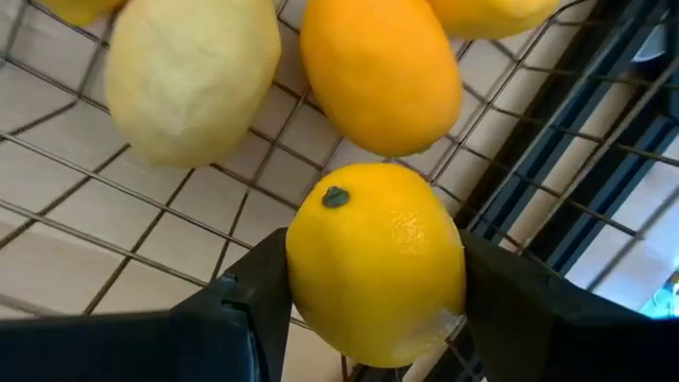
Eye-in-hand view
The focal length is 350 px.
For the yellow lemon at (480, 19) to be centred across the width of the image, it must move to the left.
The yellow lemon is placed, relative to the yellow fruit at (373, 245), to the right in this shot.
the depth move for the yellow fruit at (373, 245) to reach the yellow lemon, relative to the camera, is farther
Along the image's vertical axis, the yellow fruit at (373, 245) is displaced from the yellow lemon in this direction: down.
